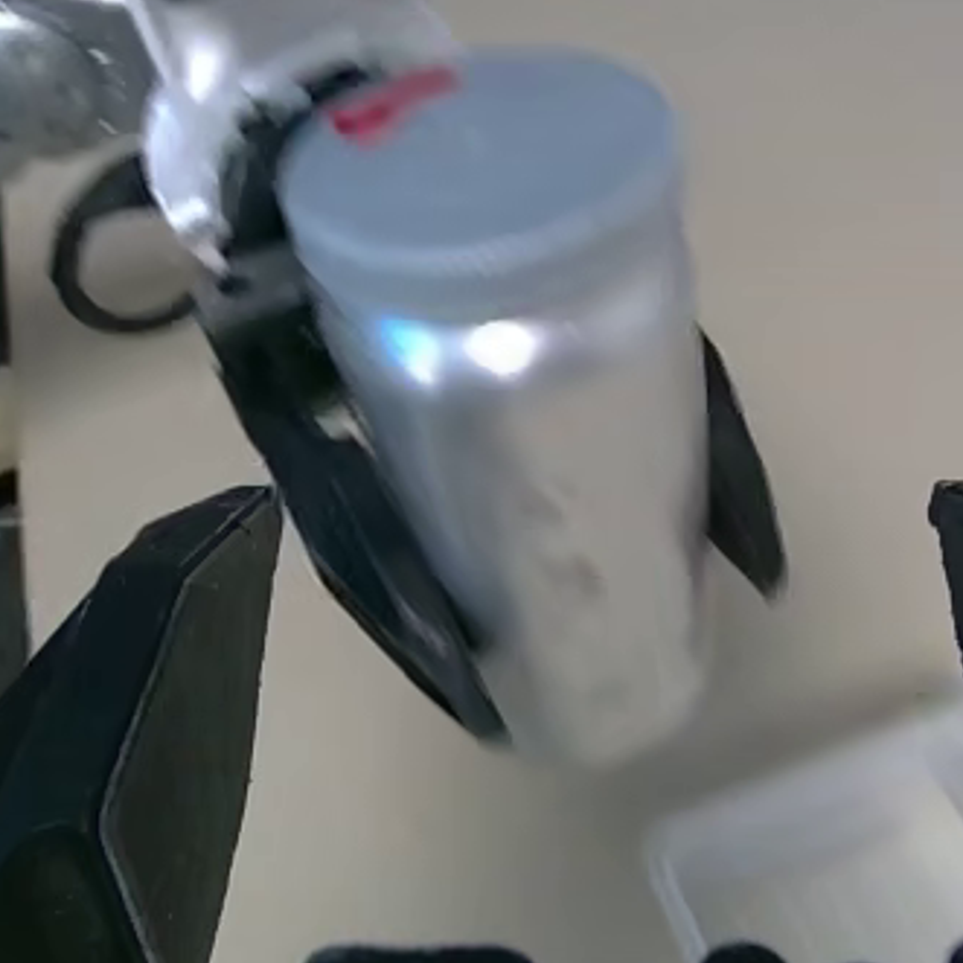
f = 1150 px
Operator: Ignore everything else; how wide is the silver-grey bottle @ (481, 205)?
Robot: About 50 millimetres
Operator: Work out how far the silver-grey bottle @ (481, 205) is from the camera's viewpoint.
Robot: About 141 millimetres
